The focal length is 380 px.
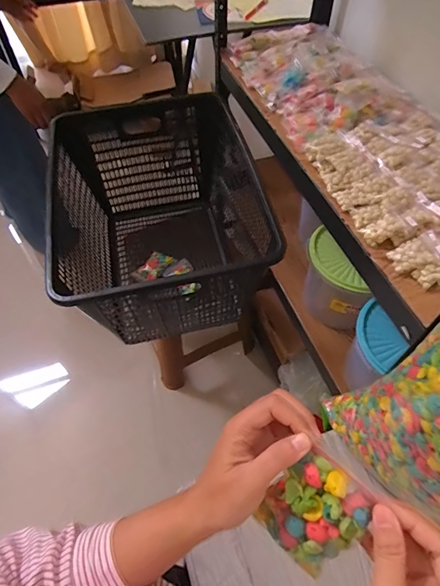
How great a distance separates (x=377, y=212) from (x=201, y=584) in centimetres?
57.0

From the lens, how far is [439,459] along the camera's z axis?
30.6 cm

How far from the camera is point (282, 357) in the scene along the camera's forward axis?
1291 millimetres

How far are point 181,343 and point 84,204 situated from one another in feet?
1.667

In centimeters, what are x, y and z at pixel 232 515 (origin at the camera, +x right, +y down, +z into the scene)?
(0.9, 15.2, 26.0)

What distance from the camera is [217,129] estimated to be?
108.7 centimetres

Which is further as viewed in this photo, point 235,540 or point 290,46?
point 290,46

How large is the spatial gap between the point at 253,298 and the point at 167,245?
12.89 inches

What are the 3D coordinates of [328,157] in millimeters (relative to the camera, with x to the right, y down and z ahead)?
(195, -244, 682)

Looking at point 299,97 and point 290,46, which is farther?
point 290,46

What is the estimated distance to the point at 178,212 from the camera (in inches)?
46.97

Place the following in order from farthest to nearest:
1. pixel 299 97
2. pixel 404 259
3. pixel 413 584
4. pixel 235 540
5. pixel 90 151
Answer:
pixel 90 151, pixel 299 97, pixel 404 259, pixel 235 540, pixel 413 584

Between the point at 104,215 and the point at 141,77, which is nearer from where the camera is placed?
the point at 104,215

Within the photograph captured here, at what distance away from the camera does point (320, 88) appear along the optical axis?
2.599ft

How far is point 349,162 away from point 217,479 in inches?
23.37

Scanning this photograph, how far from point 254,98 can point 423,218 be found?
1.566 ft

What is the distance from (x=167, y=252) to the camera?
1108 mm

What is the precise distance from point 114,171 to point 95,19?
1.719m

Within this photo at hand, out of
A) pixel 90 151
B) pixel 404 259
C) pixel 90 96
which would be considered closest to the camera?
pixel 404 259

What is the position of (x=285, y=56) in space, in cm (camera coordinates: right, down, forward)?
(14.9, -54.0, 86.6)

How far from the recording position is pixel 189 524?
0.896 feet

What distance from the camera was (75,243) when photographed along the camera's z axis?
89.3 centimetres

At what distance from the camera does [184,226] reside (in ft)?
3.763
